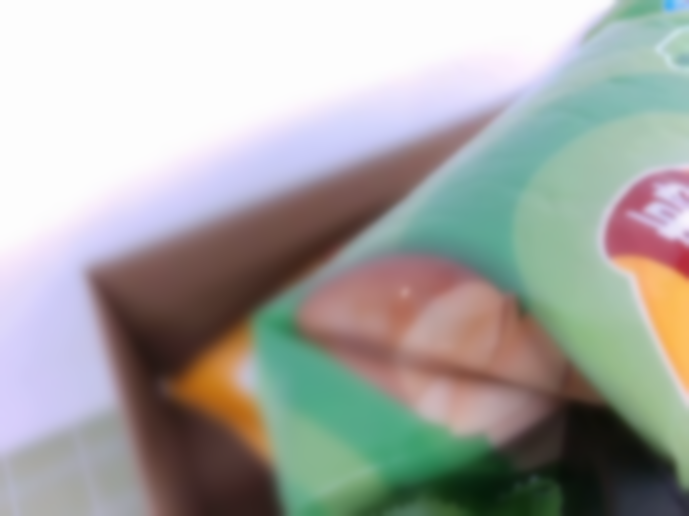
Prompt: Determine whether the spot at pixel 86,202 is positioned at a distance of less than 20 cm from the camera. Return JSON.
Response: {"estimate": false}

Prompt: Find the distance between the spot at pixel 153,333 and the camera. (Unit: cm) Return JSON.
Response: {"estimate_cm": 43.1}

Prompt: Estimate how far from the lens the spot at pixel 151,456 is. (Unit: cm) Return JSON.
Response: {"estimate_cm": 33.6}

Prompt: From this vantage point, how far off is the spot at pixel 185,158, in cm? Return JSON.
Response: {"estimate_cm": 37.6}

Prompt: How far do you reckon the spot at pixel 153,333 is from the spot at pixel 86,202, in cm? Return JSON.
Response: {"estimate_cm": 9.4}

